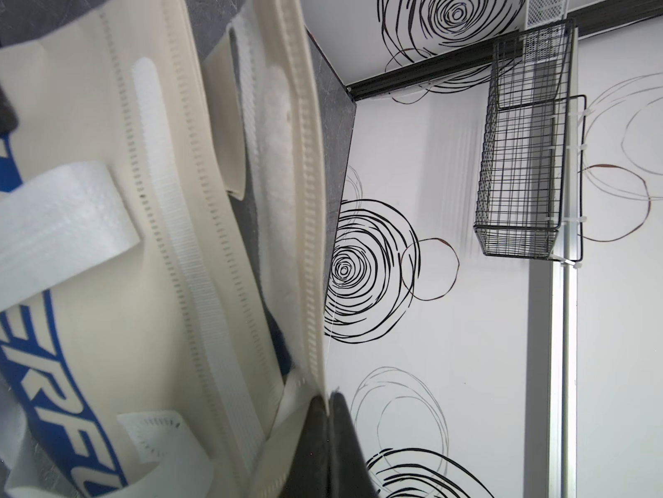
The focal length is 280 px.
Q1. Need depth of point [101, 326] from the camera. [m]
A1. 0.099 m

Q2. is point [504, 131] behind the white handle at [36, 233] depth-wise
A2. yes

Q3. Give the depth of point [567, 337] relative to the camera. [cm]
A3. 40.5 cm

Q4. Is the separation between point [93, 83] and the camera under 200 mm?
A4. yes

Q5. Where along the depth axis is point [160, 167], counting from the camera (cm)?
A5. 8.8 cm

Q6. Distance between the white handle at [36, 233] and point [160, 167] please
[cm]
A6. 4.5 cm

